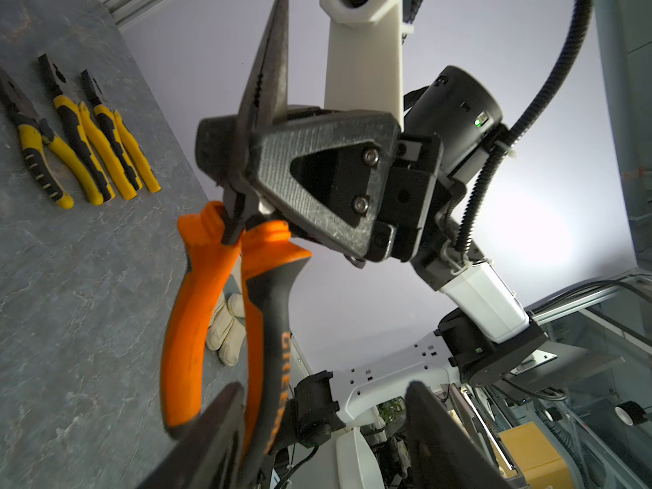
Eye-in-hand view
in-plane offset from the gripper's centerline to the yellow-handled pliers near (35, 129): Left: 30 centimeters, up: 6 centimeters.
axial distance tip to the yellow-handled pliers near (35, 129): 24 centimeters.
